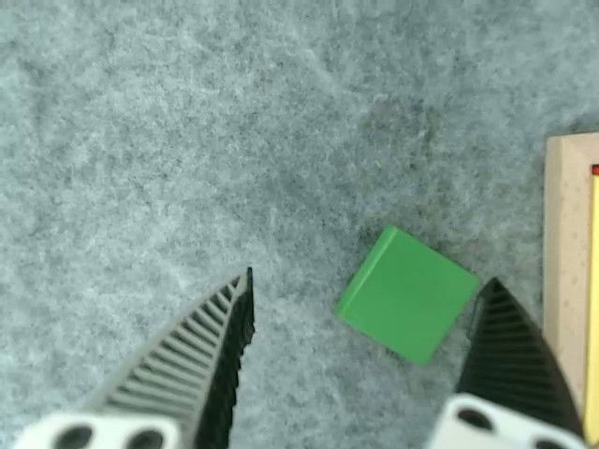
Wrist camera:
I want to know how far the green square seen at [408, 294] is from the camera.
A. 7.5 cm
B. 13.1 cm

B.

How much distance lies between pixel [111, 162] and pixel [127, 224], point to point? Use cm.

1.9 cm

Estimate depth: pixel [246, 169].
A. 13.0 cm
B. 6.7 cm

A.

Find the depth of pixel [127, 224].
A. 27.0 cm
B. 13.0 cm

B.

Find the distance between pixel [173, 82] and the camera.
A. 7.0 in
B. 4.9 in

B.

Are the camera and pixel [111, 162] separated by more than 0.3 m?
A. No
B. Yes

A.

